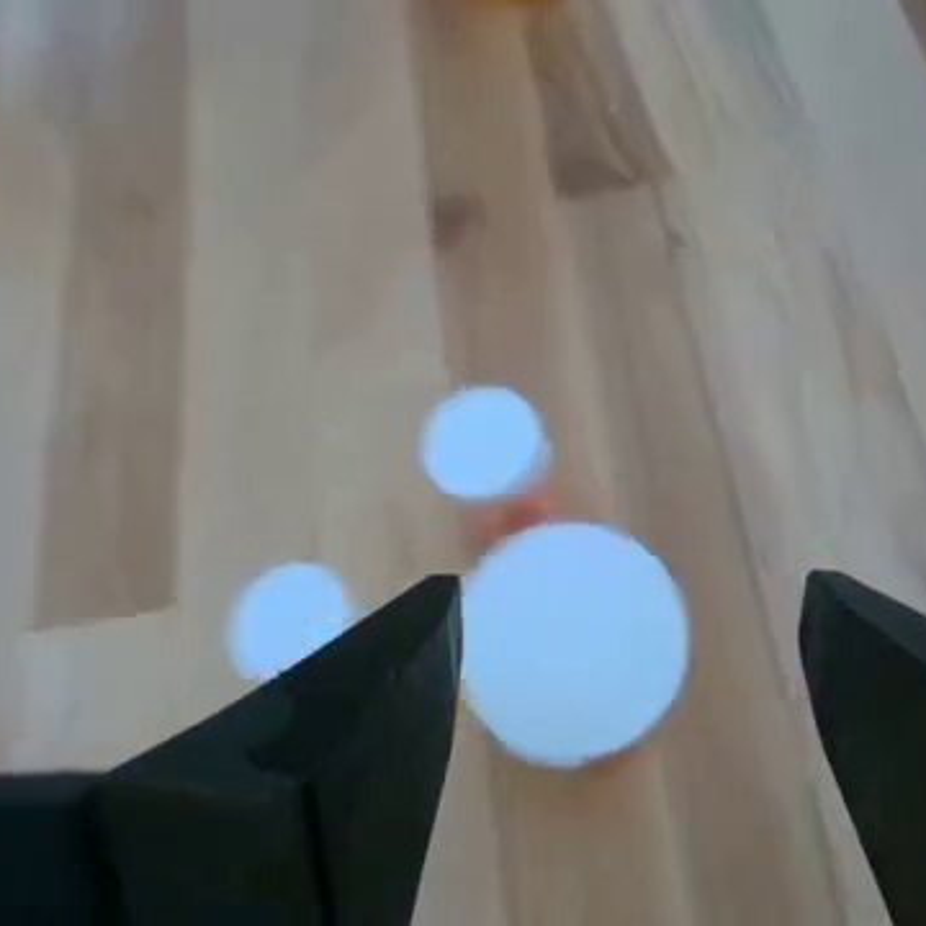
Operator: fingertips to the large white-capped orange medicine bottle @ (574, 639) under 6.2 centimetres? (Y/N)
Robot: Y
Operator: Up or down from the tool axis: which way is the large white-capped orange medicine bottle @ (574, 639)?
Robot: down
